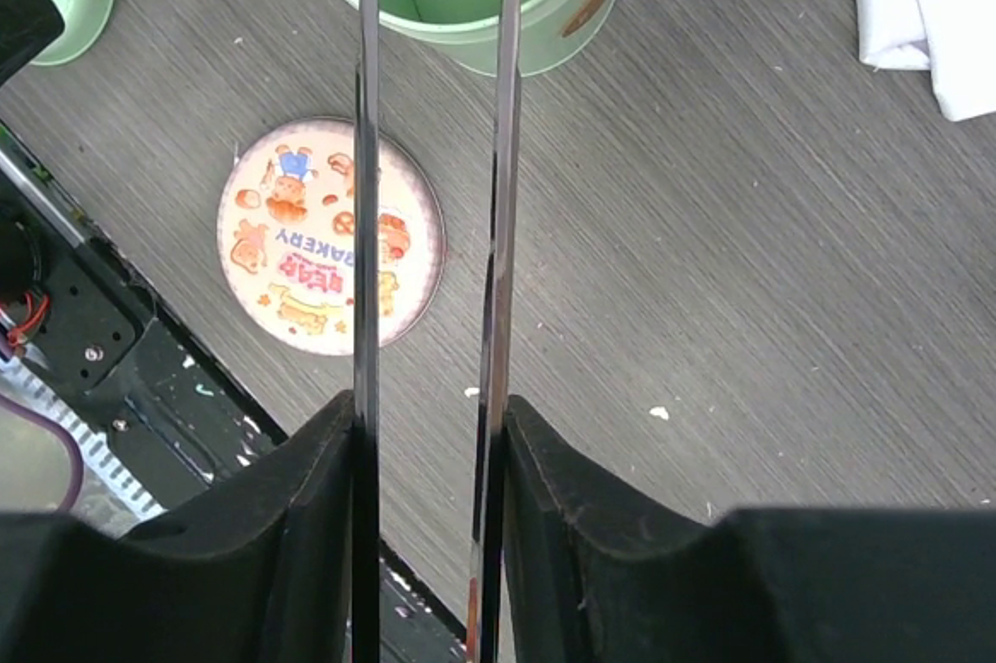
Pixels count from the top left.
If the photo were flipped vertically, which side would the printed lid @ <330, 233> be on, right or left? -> left
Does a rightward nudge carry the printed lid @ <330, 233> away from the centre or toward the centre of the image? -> toward the centre
